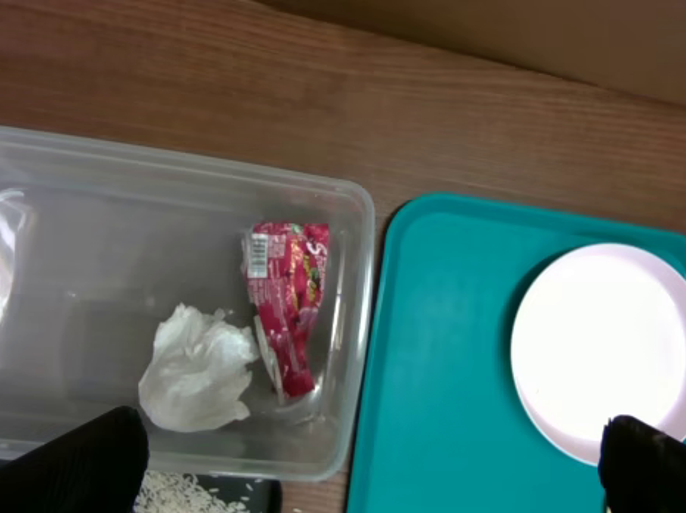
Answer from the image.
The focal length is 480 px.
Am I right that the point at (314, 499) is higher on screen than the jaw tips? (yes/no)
No.
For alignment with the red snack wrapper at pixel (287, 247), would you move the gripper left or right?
Left!
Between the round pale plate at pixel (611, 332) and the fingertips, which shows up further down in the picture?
The fingertips are further down in the picture.
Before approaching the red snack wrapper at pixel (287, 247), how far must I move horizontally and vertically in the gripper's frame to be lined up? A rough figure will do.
Shift 3 in to the left and 3 in down.
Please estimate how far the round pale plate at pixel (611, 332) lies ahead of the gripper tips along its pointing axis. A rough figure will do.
About 11 in.
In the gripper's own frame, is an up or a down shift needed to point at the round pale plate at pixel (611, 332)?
For pointing at the round pale plate at pixel (611, 332), the required vertical shift in the end effector's frame is down.
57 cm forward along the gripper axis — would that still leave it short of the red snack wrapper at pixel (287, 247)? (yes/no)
no
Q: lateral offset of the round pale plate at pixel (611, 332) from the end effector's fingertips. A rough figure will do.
Close to 8 in to the right.
